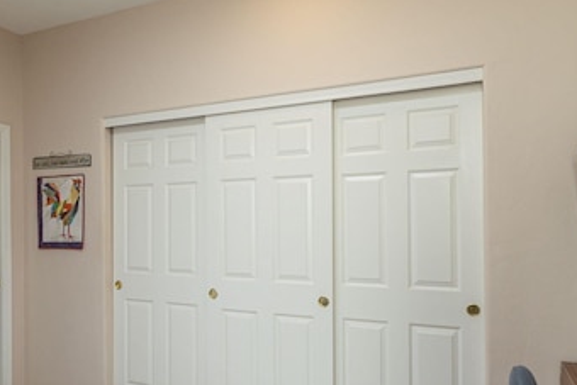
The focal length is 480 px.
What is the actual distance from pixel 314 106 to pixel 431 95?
61cm

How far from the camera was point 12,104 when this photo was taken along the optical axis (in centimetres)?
344

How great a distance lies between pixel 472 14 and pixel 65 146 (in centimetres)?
271

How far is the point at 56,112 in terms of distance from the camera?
134 inches

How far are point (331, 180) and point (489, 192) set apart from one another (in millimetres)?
775

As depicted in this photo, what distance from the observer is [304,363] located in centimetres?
268

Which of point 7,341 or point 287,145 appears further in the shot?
point 7,341

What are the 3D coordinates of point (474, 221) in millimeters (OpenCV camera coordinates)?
(893, 149, 2425)

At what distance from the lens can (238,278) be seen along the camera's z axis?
285 cm

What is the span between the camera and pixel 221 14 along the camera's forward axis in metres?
2.92

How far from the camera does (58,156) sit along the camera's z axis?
3.36m

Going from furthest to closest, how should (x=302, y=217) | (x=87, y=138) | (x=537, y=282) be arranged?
(x=87, y=138) → (x=302, y=217) → (x=537, y=282)

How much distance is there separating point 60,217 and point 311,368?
82.0 inches

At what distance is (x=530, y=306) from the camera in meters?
2.27

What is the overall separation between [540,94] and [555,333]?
3.54 feet

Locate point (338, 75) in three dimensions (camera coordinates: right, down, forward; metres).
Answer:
(0.25, -0.62, 2.64)

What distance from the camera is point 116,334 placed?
3.22 meters

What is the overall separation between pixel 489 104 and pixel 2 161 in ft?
10.5

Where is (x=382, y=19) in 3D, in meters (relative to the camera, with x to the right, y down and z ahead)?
(0.47, -0.88, 2.58)

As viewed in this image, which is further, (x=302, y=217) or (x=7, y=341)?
(x=7, y=341)

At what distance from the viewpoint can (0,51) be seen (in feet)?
11.1

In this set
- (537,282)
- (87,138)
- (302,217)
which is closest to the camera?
(537,282)

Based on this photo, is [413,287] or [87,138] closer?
[413,287]
